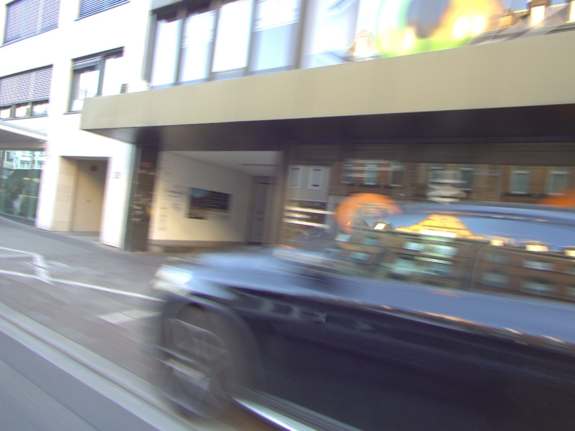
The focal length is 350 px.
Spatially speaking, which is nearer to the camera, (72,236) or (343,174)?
(343,174)

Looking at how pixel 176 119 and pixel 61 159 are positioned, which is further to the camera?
pixel 61 159

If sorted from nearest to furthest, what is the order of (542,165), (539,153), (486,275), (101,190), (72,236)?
(486,275)
(539,153)
(542,165)
(72,236)
(101,190)

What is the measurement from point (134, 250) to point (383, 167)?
7.35m

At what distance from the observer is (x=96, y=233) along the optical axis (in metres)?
14.3

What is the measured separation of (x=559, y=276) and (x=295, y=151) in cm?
637

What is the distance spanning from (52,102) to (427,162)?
13.5m

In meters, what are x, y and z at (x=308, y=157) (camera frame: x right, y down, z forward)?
(0.48, -1.23, 7.94)

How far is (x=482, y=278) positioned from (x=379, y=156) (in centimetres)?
558

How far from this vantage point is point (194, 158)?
11.4m

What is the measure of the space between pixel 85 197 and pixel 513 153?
1411 centimetres

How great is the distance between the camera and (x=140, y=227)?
1051 cm

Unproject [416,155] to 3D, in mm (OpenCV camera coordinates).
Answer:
(2432, -1087, 6614)

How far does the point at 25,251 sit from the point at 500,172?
35.5 feet

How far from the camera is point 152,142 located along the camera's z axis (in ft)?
34.9

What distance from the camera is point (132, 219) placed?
33.9 ft

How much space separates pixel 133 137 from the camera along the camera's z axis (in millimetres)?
8864

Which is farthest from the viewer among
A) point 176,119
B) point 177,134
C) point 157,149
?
point 177,134

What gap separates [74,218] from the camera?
44.8ft

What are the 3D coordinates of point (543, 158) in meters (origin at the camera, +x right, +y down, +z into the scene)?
(4.08, -0.87, 5.51)

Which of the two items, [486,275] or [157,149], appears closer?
[486,275]

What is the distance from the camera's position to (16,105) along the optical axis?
601 inches

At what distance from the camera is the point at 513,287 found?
1630mm
